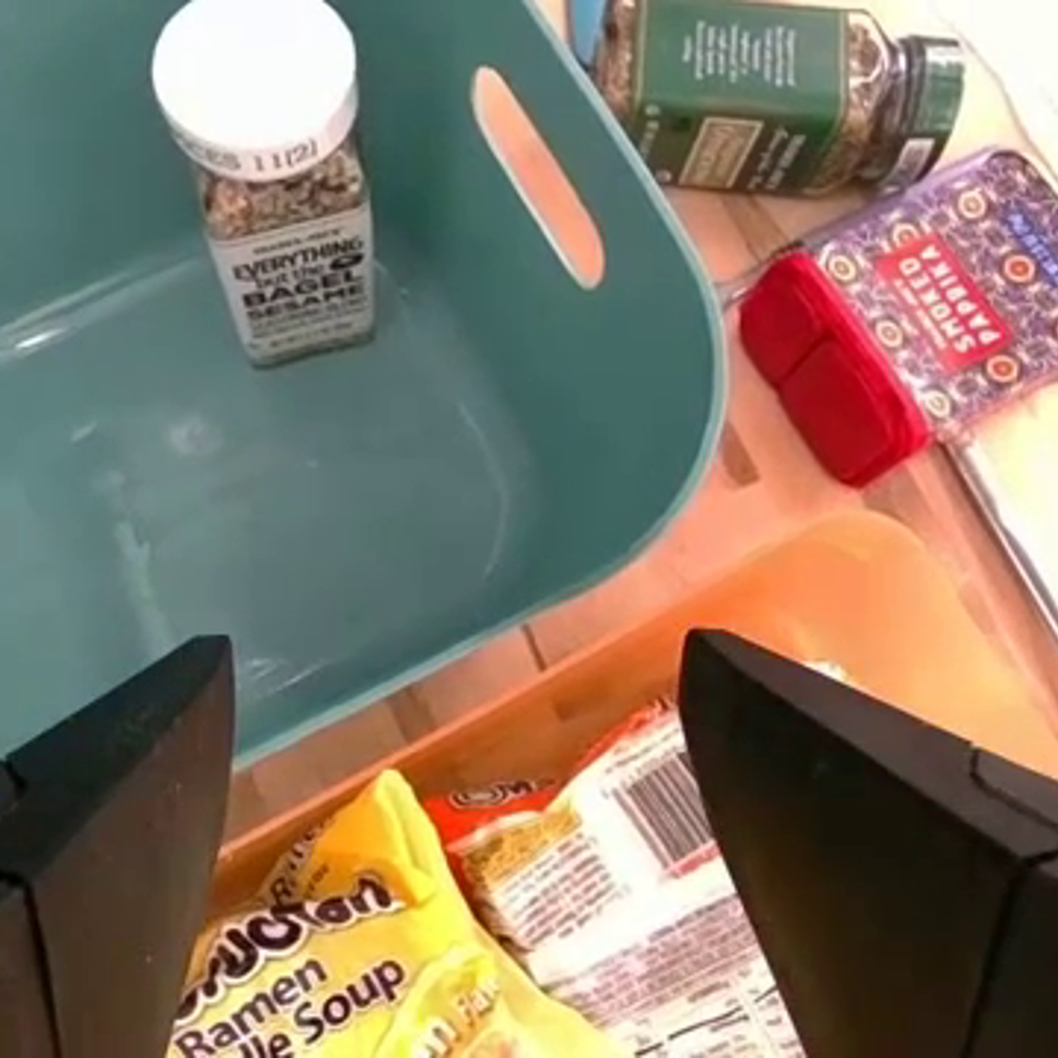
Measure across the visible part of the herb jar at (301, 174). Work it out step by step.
True size ≈ 3.9 cm
Endpoints: (199, 185), (362, 169)
Apparent size = √((362 − 199)² + (185 − 169)²) = 164 px
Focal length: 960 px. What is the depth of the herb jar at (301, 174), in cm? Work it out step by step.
Depth = focal length × true size ÷ apparent size = 960 × 3.9 ÷ 164 = 22.8 cm
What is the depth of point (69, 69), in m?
0.243
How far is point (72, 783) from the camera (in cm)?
7.0
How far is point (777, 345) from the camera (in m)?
0.285
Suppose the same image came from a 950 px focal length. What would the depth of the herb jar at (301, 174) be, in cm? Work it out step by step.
Depth = focal length × true size ÷ apparent size = 950 × 3.9 ÷ 164 = 22.6 cm
